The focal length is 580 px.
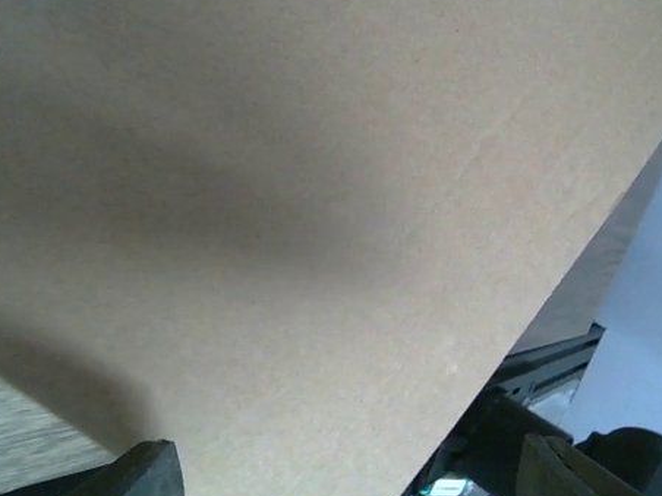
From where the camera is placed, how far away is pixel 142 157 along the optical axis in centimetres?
10.9

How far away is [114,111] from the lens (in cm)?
10.6

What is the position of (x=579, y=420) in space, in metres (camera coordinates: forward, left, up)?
(0.654, -0.290, -0.202)

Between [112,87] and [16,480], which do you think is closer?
[112,87]

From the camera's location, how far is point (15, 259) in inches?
4.14

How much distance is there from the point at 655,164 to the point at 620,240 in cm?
7.5

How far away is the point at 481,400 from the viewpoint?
382mm

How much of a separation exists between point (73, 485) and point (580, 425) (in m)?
0.623

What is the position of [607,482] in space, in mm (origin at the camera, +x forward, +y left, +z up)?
(71, -35, -30)

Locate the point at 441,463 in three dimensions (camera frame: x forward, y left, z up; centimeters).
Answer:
(37.3, -7.3, -14.2)

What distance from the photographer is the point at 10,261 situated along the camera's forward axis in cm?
10.5

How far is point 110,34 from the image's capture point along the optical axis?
0.342 ft

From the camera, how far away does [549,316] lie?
46.0 cm

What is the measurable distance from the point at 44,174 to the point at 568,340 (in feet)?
1.719

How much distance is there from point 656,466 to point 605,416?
356 mm

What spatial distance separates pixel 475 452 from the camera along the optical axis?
1.211 ft

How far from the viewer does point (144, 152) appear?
0.357 ft

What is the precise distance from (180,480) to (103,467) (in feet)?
0.325
